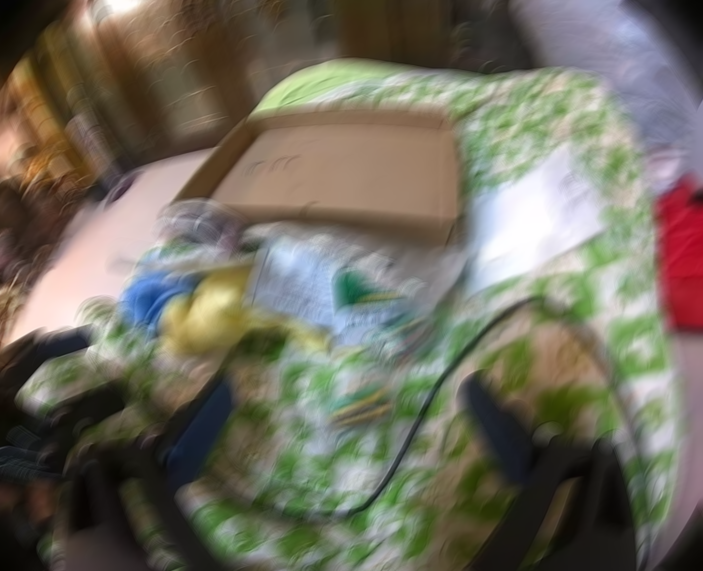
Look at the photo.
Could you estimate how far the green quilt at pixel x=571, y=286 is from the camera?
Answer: 12.8cm
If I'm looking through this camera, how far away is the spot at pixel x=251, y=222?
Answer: 23.9cm
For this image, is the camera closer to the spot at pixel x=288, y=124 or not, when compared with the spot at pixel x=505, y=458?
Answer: no
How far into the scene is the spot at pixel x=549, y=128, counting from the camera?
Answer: 21.8cm
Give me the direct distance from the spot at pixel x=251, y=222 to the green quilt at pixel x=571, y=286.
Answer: 26.5cm
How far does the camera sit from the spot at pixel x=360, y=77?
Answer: 36.4cm
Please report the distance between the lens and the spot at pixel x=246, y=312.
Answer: 17.3cm
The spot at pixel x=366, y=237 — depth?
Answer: 20.3cm
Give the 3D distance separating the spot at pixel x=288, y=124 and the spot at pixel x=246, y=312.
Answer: 31.3cm
